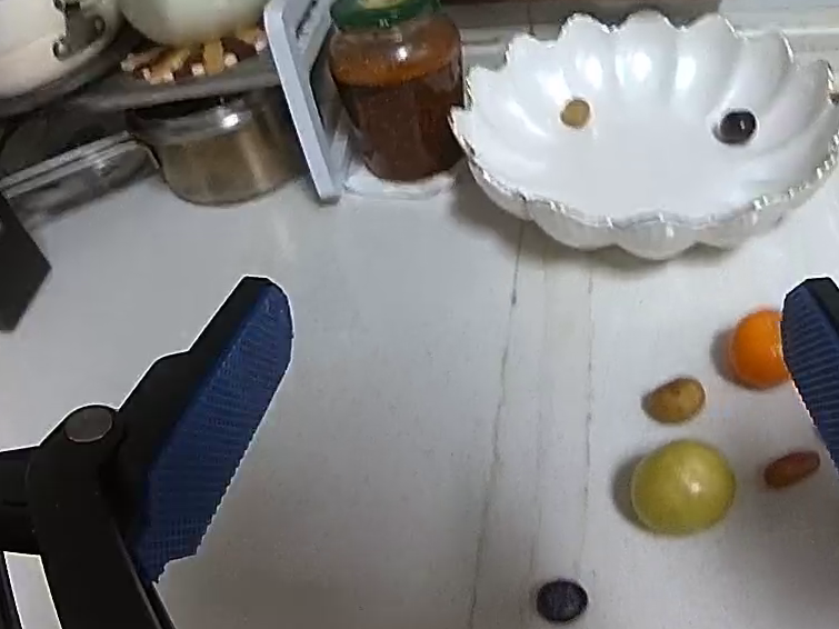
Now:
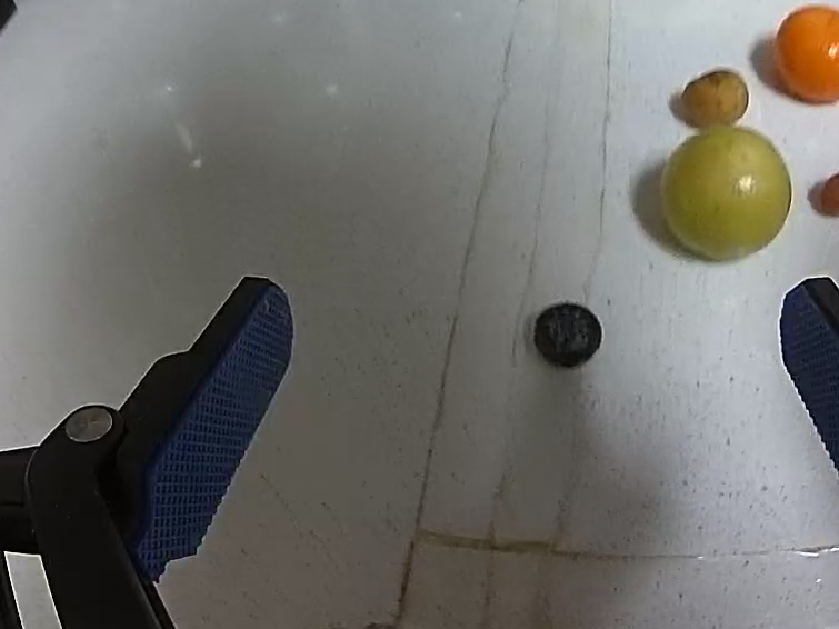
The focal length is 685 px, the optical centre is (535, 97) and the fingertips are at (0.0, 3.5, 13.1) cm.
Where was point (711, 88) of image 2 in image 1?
[672, 397]
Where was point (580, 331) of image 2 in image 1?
[572, 601]
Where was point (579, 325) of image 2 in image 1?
[571, 596]
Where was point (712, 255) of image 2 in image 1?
[674, 531]
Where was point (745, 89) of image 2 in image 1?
[702, 392]
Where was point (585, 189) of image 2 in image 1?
[572, 484]
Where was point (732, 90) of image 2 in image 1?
[691, 396]
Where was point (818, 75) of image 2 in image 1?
[765, 371]
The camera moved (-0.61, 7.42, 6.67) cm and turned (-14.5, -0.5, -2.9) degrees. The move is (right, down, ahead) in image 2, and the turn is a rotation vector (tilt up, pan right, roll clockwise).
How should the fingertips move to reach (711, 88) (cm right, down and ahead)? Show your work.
Match in image 1: (672, 397)
Lens distortion: too large to triangulate
Estimated depth ≈ 28.2 cm
Right of the camera ≈ 7.4 cm
Down from the camera ≈ -0.4 cm
Offset = (right, down, depth) − fingertips = (7.4, -0.4, 28.2) − (0.0, 3.5, 13.1) = (7.4, -3.9, 15.1) cm
Is that point where the fingertips would close? no
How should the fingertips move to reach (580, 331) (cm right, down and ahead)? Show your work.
Match in image 1: (572, 601)
Lens distortion: too large to triangulate
Estimated depth ≈ 21.6 cm
Right of the camera ≈ 1.5 cm
Down from the camera ≈ 7.7 cm
Offset = (right, down, depth) − fingertips = (1.5, 7.7, 21.6) − (0.0, 3.5, 13.1) = (1.5, 4.2, 8.5) cm
Is that point where the fingertips would close? no
